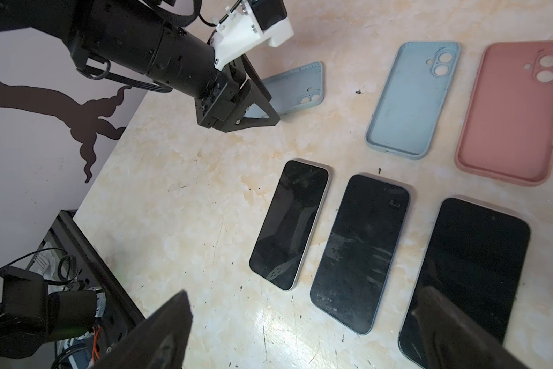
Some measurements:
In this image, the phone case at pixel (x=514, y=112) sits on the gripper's right.
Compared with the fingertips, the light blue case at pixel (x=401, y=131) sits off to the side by 115 millimetres right.
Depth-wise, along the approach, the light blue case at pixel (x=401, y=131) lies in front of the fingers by 215 millimetres.
